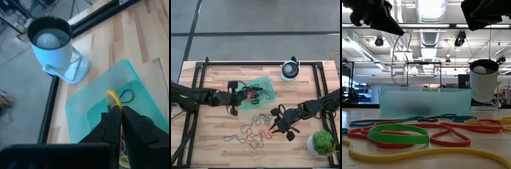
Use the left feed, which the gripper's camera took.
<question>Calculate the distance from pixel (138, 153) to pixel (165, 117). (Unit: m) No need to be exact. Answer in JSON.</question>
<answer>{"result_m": 0.25}</answer>
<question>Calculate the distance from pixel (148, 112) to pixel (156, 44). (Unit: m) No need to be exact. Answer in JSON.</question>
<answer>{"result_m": 0.18}</answer>
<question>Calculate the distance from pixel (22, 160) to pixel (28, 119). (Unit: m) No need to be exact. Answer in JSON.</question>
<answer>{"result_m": 2.41}</answer>
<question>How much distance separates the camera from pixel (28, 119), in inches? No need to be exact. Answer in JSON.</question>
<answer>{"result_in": 90}</answer>
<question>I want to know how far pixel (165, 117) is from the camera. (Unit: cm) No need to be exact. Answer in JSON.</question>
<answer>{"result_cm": 27}</answer>
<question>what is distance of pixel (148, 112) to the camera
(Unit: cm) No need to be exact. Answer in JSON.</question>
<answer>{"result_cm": 30}</answer>
